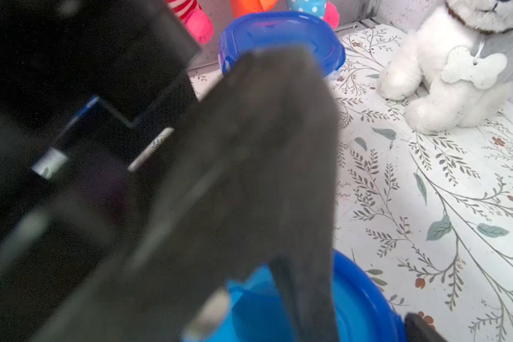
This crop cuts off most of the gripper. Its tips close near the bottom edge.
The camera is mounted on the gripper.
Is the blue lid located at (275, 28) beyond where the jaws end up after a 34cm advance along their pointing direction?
No.
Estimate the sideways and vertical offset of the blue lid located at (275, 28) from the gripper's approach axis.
0.1cm left, 8.9cm up.
